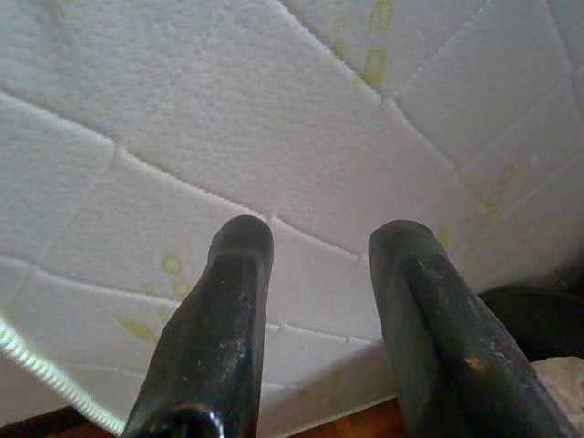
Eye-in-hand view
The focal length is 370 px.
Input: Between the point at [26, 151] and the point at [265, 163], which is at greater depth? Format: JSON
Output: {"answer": "point at [265, 163]"}
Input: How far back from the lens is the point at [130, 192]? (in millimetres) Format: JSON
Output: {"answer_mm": 218}
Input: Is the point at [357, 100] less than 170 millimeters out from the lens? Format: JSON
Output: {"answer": false}
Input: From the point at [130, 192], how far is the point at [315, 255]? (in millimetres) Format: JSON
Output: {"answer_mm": 160}
